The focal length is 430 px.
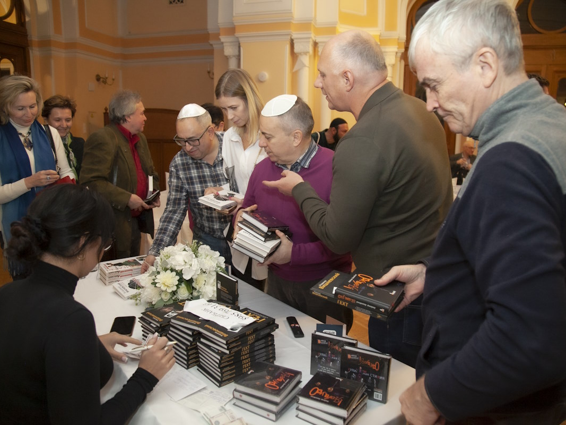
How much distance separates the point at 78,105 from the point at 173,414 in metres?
8.94

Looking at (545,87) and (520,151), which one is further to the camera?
(545,87)

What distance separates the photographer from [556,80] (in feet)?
24.8

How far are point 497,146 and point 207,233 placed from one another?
2.01 metres

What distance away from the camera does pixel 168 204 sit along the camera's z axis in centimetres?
261

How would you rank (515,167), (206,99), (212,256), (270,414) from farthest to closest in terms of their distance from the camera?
(206,99)
(212,256)
(270,414)
(515,167)

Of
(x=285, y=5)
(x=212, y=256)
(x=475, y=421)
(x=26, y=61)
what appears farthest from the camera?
(x=26, y=61)

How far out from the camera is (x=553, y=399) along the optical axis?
968mm

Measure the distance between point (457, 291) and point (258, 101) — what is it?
6.39 ft

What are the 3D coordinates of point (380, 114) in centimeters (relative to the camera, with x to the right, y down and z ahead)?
(34, -35, 153)

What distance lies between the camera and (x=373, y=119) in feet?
4.98

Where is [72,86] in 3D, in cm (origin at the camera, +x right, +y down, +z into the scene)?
(-428, -256, 873)

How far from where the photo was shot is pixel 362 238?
165 cm

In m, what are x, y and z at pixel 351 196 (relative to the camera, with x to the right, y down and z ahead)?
(0.23, -0.05, 1.46)

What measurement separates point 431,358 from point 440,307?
6.0 inches

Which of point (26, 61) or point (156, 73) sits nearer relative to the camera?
point (26, 61)

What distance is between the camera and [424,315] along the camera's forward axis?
1.08 metres

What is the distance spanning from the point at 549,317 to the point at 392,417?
0.71 m

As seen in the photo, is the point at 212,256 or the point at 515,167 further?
the point at 212,256

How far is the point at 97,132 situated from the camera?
125 inches

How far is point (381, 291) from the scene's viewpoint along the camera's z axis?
4.33ft

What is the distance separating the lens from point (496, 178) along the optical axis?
0.79 m

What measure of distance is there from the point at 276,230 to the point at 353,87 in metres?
0.65
